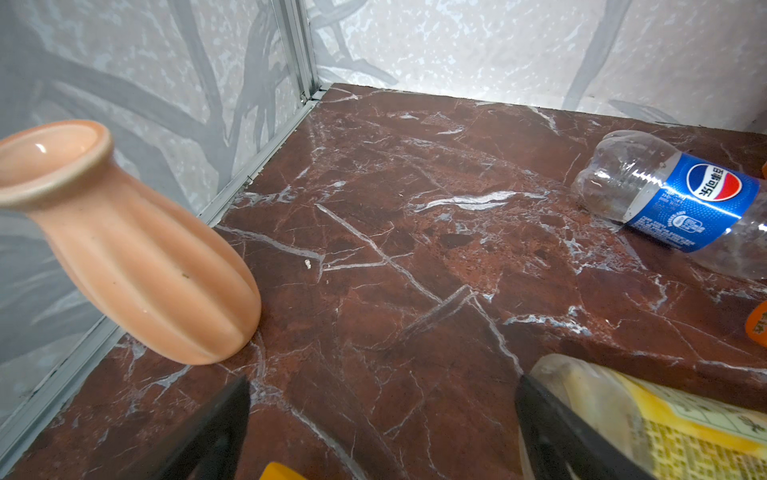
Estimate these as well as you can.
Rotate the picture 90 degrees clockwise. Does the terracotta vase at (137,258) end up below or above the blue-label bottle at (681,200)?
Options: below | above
above

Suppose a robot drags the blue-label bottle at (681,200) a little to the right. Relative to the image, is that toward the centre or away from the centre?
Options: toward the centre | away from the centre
away from the centre

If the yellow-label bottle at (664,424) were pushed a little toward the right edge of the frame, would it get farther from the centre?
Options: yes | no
yes

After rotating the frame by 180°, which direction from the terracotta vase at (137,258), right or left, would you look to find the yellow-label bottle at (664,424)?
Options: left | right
left

